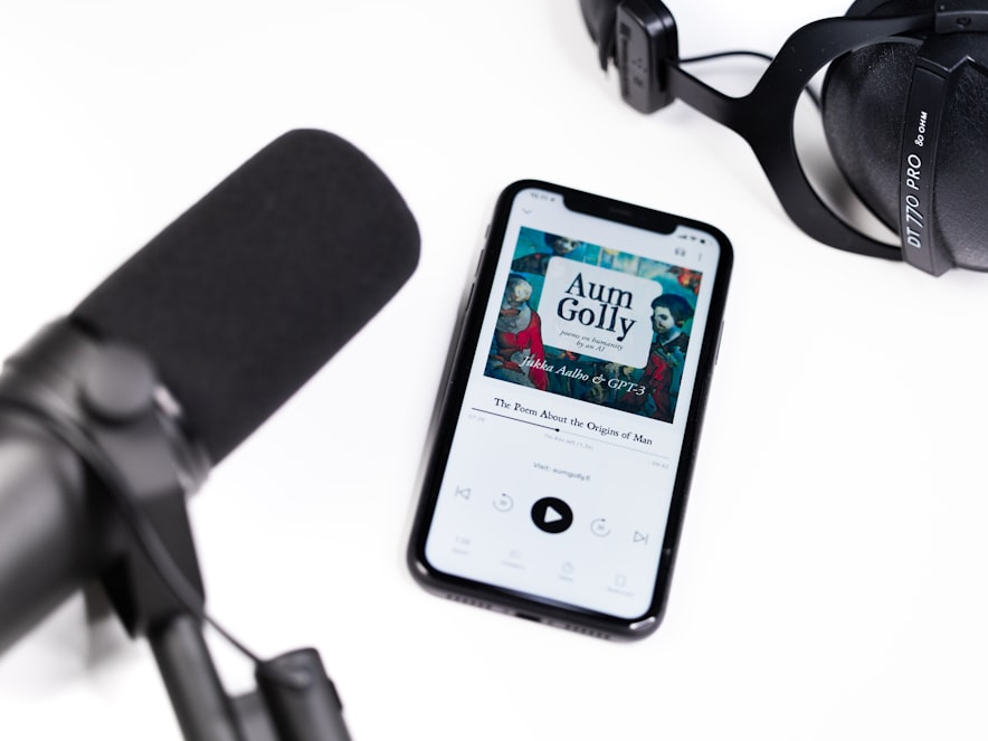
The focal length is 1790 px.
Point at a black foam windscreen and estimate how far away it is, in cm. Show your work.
Position in the image: (259, 281)
Edges: (159, 371), (383, 177)
Apparent span = √((383 - 159)² + (371 - 177)²) = 296 px
Actual span ≈ 7.7 cm
Depth = focal length × actual span / apparent span = 1790 × 7.7 / 296 = 46.6 cm
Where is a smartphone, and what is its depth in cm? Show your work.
Position in the image: (572, 411)
Edges: (532, 619), (616, 200)
Apparent span = √((616 - 532)² + (619 - 200)²) = 427 px
Actual span ≈ 14.0 cm
Depth = focal length × actual span / apparent span = 1790 × 14.0 / 427 = 58.7 cm
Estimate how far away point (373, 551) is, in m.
0.566
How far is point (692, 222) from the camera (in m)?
0.615
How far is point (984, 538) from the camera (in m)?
0.596
